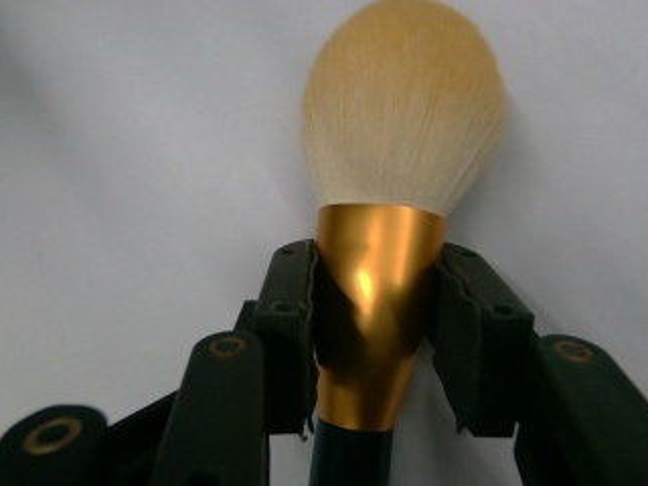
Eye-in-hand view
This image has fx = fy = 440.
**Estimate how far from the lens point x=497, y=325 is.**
The estimated depth of point x=497, y=325 from the camera is 6.6cm.

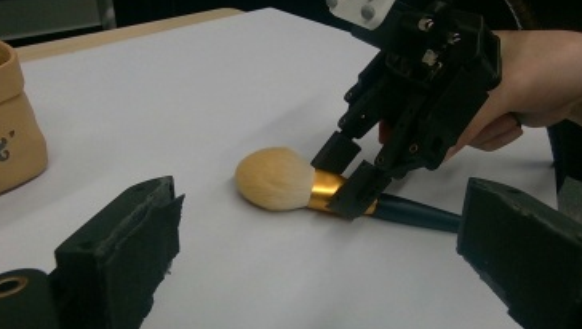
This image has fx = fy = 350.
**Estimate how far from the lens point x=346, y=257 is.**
The estimated depth of point x=346, y=257 from the camera is 21.5cm.

